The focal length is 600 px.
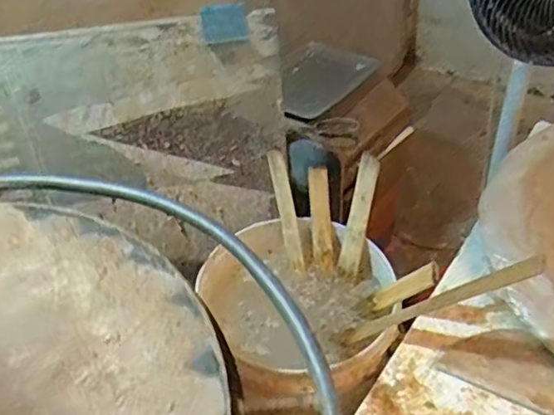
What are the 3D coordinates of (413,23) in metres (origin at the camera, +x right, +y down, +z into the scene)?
(0.589, -0.796, 2.577)

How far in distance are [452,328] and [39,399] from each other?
0.516 meters

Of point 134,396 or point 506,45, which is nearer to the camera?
point 134,396

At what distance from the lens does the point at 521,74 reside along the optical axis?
1061 millimetres

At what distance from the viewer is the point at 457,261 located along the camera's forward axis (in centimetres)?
86.6

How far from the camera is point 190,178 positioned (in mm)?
1046

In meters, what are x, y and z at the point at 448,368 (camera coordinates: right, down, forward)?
(0.214, 0.200, 0.740)

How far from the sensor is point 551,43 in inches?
36.83

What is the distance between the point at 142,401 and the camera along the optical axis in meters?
0.514

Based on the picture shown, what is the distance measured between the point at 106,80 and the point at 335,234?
433 mm

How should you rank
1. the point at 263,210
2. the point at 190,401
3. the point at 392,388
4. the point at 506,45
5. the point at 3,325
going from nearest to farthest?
the point at 190,401, the point at 3,325, the point at 392,388, the point at 506,45, the point at 263,210

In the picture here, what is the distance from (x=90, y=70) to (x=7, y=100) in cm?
13.4

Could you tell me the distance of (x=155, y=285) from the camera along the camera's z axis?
0.615 metres

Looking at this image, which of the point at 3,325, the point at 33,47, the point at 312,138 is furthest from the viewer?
the point at 312,138

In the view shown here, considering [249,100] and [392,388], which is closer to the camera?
[392,388]

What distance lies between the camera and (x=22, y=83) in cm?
91.7

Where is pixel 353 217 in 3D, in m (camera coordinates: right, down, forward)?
(0.115, 0.016, 0.895)

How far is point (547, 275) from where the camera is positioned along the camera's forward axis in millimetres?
831

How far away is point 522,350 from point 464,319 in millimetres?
82

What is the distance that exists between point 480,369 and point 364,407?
0.512ft

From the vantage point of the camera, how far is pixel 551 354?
73.6 centimetres

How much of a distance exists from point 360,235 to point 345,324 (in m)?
0.135

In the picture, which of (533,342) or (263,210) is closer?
(533,342)
